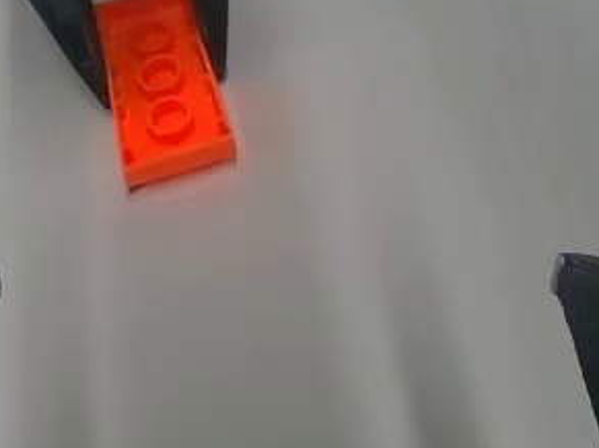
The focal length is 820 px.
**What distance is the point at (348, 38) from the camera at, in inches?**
approximately 9 inches

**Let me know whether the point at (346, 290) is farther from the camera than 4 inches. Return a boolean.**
true

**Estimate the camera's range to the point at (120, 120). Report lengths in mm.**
approximately 223 millimeters

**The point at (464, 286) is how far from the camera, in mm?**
approximately 200 millimeters

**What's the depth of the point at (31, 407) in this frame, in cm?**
approximately 20 centimeters

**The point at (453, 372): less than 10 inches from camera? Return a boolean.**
true

